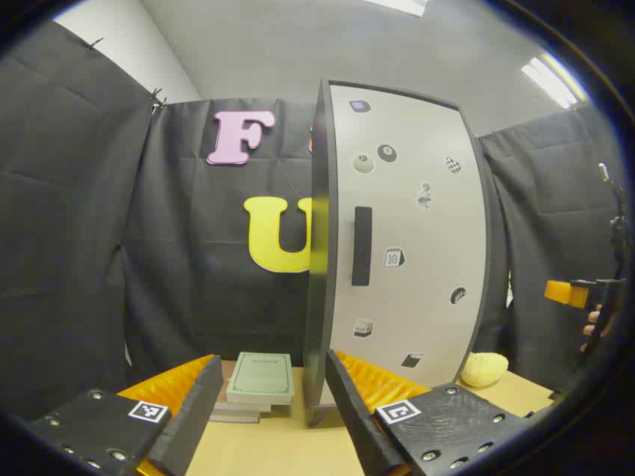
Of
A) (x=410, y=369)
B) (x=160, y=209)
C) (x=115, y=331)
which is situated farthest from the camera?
(x=160, y=209)

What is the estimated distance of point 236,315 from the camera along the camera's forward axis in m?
0.886

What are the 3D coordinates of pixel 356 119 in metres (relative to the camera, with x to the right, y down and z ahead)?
(0.094, -0.284, 0.451)

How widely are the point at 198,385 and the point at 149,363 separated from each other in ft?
3.268

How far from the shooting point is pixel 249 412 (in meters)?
0.457

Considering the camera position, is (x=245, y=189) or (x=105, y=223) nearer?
(x=105, y=223)

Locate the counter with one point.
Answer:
[260,458]

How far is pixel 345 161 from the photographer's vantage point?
1.464 feet

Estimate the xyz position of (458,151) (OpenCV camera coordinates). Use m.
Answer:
(0.351, -0.230, 0.469)

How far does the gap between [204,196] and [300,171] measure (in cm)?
46.1

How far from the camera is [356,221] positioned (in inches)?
16.83

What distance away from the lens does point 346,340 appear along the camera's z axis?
16.60 inches

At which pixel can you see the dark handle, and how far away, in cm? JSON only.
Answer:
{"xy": [362, 247], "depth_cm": 42.0}

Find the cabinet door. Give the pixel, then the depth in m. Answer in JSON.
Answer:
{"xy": [410, 242], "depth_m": 0.442}

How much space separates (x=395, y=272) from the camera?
1.429 feet

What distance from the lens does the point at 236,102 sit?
1.105 m

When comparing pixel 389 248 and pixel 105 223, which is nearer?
pixel 389 248

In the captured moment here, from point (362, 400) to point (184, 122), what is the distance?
1407mm

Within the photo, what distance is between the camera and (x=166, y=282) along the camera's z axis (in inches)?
32.59

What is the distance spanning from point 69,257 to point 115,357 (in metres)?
0.480
